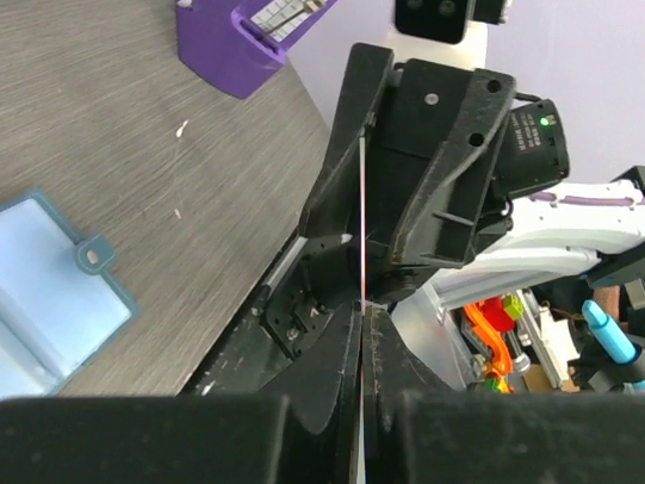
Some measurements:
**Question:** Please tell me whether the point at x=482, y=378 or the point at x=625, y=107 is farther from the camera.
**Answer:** As for the point at x=482, y=378 and the point at x=625, y=107, the farther away is the point at x=482, y=378.

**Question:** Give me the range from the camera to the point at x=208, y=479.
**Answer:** Looking through the camera, the point at x=208, y=479 is about 1.2 in away.

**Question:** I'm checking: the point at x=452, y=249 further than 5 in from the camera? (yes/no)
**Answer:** Yes.

